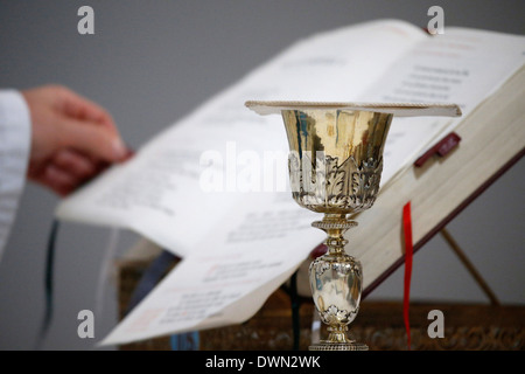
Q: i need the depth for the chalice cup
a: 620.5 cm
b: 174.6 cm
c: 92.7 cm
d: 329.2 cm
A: c: 92.7 cm
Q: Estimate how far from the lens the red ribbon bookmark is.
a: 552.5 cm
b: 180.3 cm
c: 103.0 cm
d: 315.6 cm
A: c: 103.0 cm
